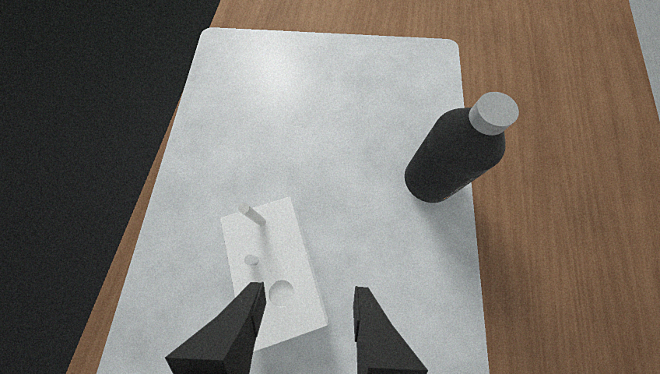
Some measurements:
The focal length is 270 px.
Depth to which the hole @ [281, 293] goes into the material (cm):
0.5
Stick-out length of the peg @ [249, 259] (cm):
1.7
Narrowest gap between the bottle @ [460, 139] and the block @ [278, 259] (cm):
14.0
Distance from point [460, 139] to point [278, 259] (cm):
20.1
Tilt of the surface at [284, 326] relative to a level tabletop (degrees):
0
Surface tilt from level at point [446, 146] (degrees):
57
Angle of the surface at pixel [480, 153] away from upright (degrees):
33
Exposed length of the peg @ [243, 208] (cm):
5.9
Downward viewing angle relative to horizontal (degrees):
71
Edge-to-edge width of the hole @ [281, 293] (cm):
2.5
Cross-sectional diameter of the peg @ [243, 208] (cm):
0.9
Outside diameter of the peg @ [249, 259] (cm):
1.0
